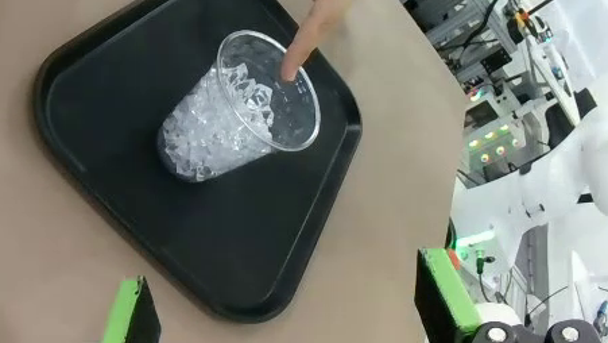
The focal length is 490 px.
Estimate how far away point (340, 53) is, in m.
0.645
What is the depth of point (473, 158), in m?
2.673
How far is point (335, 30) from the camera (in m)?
0.665
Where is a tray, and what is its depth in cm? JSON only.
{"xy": [236, 235], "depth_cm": 39.4}
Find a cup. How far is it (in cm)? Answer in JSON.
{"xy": [241, 114], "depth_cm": 30.8}
